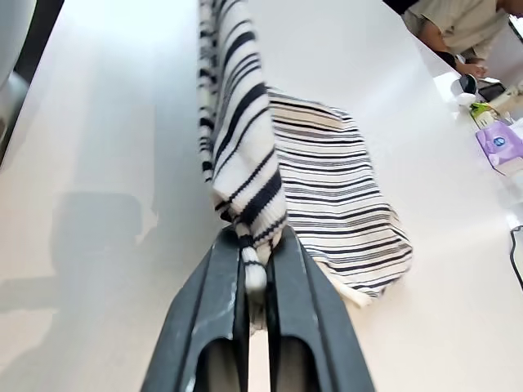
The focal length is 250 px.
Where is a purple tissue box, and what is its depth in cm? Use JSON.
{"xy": [502, 146], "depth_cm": 66.2}
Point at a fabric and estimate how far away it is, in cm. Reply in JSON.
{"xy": [237, 136], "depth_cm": 7.9}
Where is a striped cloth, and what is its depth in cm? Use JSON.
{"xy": [255, 126], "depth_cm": 7.6}
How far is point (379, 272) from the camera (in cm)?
25.4
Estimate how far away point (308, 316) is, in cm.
5.9
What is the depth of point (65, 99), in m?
0.190
